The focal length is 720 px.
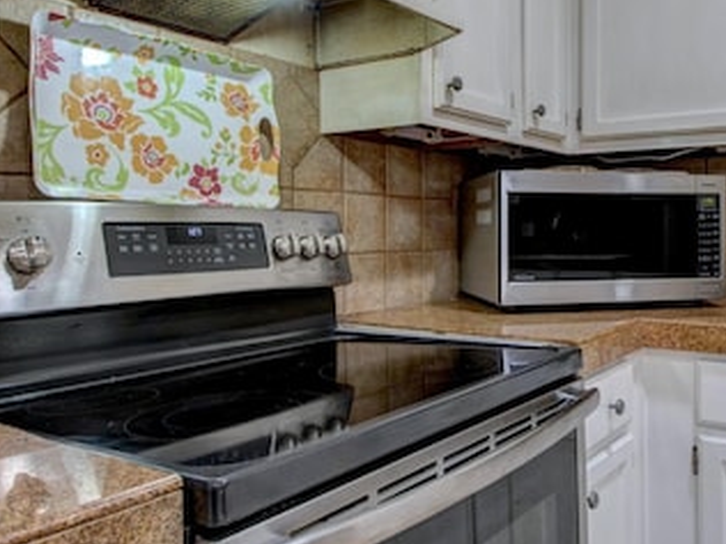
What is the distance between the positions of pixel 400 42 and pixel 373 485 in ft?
3.19

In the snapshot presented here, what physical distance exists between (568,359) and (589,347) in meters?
0.11

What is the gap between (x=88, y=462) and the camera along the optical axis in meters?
0.69

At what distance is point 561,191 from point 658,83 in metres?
0.45

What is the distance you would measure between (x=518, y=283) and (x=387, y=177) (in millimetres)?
430

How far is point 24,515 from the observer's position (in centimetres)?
57

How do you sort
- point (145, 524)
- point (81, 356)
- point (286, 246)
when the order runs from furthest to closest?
point (286, 246) → point (81, 356) → point (145, 524)

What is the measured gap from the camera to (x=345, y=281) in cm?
153

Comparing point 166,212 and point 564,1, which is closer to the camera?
point 166,212

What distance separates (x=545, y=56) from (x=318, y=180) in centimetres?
71

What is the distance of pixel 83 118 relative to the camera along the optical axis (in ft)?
4.04

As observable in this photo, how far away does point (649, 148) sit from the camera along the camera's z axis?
1801 millimetres

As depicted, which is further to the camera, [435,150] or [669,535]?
[435,150]

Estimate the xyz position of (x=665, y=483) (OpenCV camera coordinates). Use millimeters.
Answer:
(649, 456, 1480)

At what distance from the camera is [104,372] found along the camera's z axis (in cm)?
116

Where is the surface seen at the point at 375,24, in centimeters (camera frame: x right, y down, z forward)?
(3, -51, 146)

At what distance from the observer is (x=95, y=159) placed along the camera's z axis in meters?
1.24

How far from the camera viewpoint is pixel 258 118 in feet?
4.83

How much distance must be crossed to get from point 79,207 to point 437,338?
25.3 inches

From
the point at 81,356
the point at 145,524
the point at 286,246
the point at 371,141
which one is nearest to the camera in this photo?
the point at 145,524

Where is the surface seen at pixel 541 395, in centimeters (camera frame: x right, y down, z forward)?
(28, 19, 109)

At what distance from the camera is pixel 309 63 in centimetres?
161
